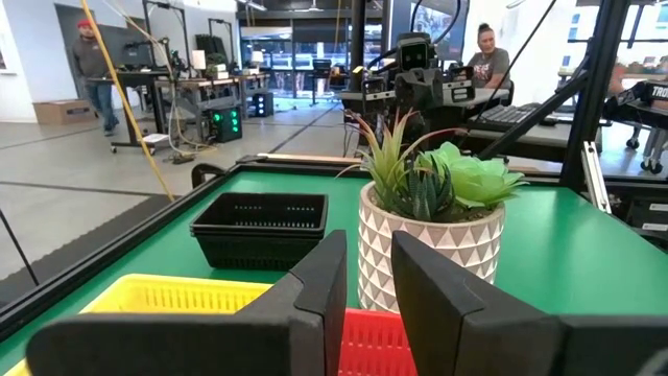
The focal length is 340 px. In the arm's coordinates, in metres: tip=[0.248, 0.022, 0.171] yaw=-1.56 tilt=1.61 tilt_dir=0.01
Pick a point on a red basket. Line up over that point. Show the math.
Red basket: at (365, 345)
Where the gripper would land: below the picture
Error right in the picture ≈ 0.012 m
Error up in the picture ≈ 0.100 m
Picture right, in the arm's axes = (cos(yaw), sin(yaw)) = (cos(-1.56), sin(-1.56)) = (0.011, -1.000)
Picture up, in the arm's axes = (-sin(yaw), cos(yaw)) = (1.000, 0.011)
Move = error right * picture right + error up * picture up = 0.012 * (0.011, -1.000) + 0.100 * (1.000, 0.011) = (0.100, -0.011) m
Goal = tip + move = (0.248, 0.022) + (0.100, -0.011) = (0.348, 0.011) m
Distance to move = sqrt(0.100^2 + (-0.011)^2) = 0.101 m
Lined up before the move (within 0.02 m)? 0.101 >= 0.02, so no
